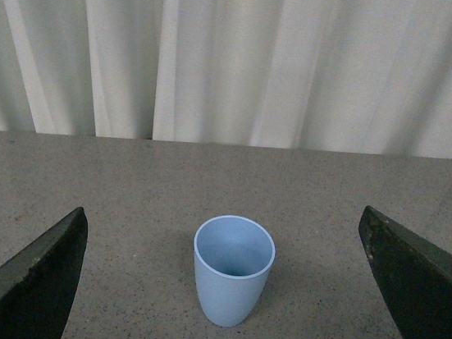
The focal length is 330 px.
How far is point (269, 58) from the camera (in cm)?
59.4
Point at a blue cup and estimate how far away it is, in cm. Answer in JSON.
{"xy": [234, 247], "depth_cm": 37.3}
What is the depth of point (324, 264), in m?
0.430
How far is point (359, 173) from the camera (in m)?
0.610
